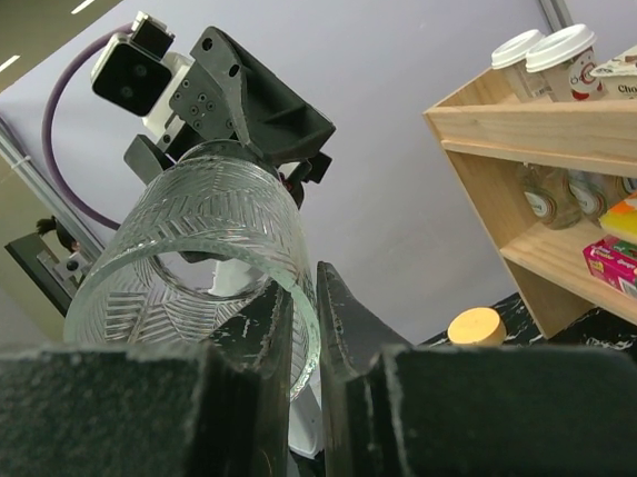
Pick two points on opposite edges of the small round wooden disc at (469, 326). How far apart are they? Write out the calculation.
Physical span ≈ 10.7 cm
Edges: (449, 326), (504, 326)
Span in pixels = 504 − 449 = 55 px
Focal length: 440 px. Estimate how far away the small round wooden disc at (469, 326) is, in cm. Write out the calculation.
Distance from the camera = focal length × physical span / span in pixels = 440 × 10.7 / 55 = 85.6 cm
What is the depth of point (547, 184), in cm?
65.0
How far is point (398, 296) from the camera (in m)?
0.992
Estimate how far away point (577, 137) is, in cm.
38.7
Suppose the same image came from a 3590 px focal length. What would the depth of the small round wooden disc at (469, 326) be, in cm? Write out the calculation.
Distance from the camera = focal length × physical span / span in pixels = 3590 × 10.7 / 55 = 698.4 cm
